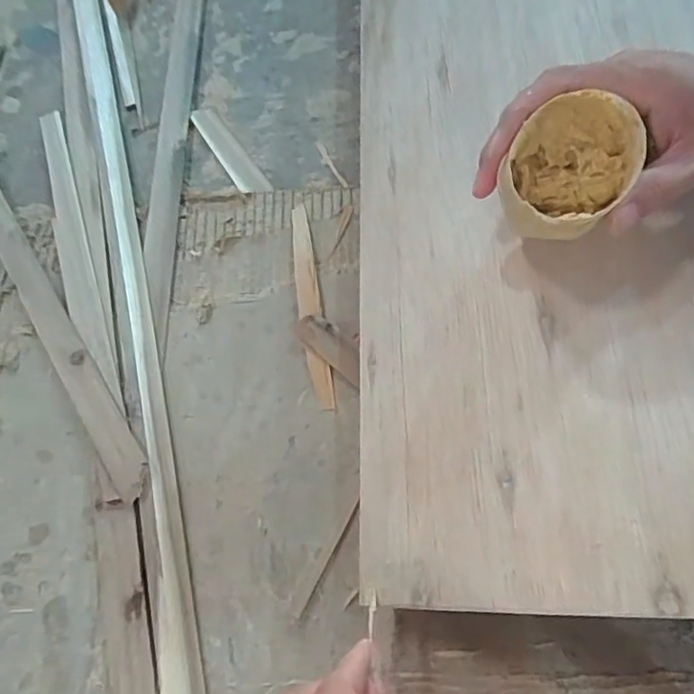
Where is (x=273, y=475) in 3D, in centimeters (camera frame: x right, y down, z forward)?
(-4.7, 8.1, 35.5)

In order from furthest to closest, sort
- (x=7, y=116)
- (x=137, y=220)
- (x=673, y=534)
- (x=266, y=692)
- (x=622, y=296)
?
(x=7, y=116)
(x=137, y=220)
(x=266, y=692)
(x=622, y=296)
(x=673, y=534)

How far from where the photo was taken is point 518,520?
257mm

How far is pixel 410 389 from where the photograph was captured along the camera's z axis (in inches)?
12.25

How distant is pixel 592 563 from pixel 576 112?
0.651 feet

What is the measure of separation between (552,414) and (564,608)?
8.4cm

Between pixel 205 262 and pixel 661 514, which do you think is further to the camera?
pixel 205 262

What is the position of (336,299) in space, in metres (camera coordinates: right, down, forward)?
(-0.007, -0.034, 0.400)

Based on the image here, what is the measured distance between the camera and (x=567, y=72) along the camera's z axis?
0.816ft

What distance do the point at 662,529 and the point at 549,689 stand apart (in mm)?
127

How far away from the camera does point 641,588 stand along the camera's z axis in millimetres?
230

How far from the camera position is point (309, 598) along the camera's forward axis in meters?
0.326

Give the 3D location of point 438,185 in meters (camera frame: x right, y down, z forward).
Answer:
(0.056, -0.100, 0.346)

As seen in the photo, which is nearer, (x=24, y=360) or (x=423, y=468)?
(x=423, y=468)

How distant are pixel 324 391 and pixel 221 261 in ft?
0.431

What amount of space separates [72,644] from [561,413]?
0.301 m

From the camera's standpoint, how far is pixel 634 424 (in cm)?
25.4

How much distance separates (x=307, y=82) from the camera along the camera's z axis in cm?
50.1

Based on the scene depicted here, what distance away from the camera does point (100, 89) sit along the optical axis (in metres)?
0.498

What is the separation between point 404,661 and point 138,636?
5.90 inches

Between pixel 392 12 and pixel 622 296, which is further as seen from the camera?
pixel 392 12

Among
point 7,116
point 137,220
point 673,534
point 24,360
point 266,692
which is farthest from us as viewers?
point 7,116

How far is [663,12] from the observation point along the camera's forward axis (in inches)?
14.01
